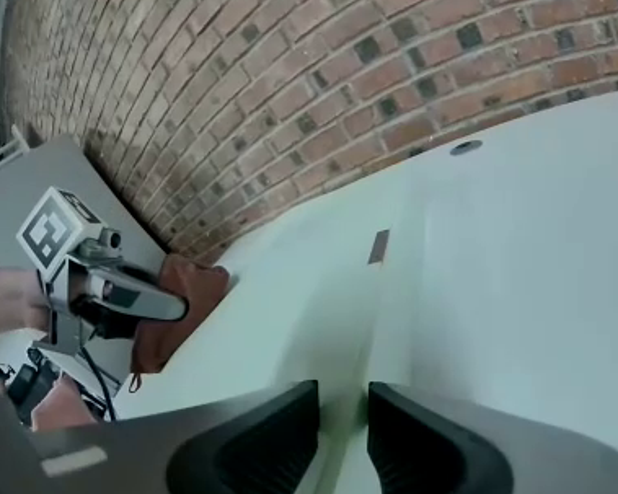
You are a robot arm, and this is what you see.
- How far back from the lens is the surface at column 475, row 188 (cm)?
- about 26 cm
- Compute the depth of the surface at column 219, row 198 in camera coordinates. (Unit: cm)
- about 77 cm
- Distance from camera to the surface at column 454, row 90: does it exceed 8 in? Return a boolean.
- true
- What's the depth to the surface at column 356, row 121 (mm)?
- about 492 mm
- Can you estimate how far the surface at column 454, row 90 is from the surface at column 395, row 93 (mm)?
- about 115 mm
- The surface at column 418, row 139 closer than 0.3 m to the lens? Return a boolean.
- false
